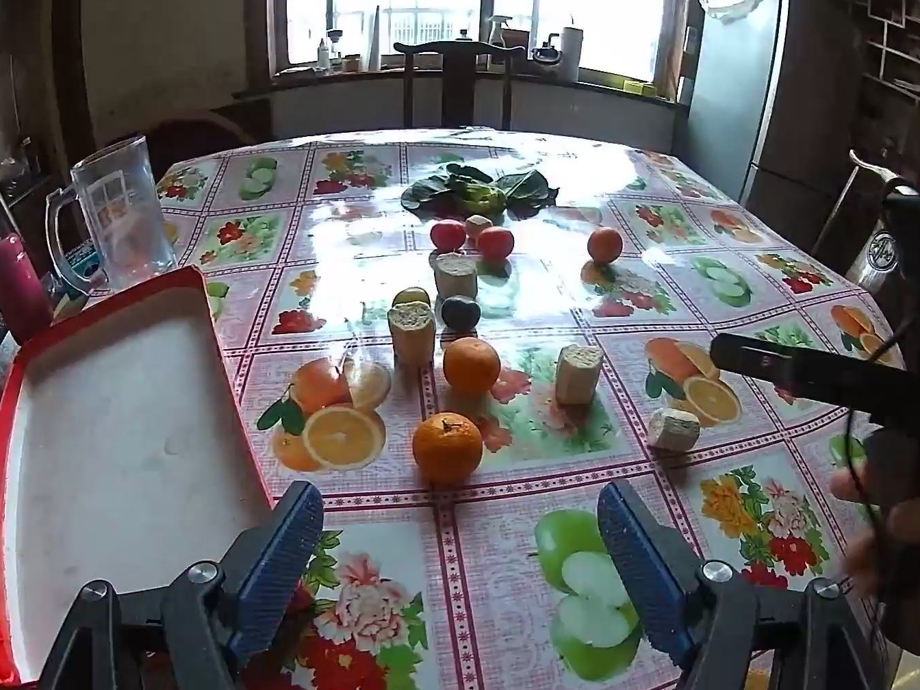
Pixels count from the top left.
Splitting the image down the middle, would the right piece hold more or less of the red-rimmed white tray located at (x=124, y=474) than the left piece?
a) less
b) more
a
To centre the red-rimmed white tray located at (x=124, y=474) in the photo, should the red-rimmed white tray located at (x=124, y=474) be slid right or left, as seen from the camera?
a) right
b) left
a
